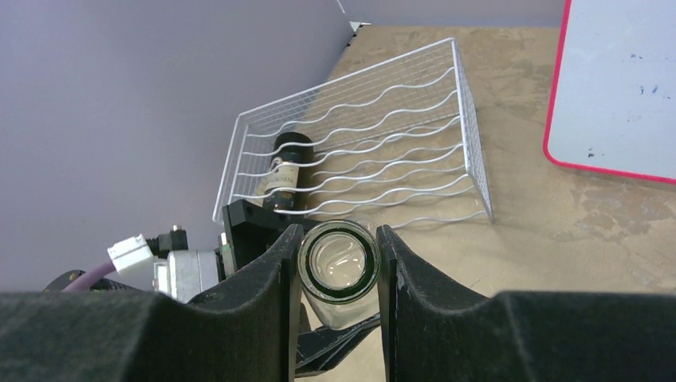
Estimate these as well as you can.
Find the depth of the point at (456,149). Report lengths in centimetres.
53.7 cm.
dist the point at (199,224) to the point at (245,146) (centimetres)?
Just about 21.9 cm.
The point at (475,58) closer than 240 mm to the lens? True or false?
false
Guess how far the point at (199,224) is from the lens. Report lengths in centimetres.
The camera is 70.9 cm from the point at (199,224).
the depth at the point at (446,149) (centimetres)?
Depth: 54.4 cm.
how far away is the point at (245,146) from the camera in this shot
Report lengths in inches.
About 23.6 in from the camera.
